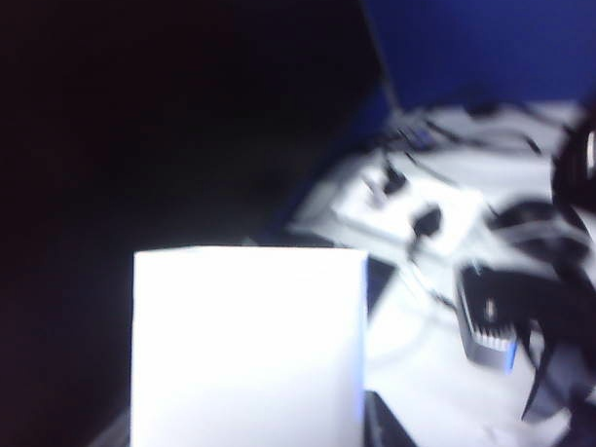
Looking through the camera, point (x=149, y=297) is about 82 mm away.
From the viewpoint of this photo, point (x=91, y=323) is 335 mm away.
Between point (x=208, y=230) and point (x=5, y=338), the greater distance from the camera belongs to point (x=208, y=230).
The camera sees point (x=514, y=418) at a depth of 361 mm.
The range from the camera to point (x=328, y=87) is 493 mm.
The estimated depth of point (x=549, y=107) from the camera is 694 mm.
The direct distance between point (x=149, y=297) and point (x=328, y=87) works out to 448 mm.
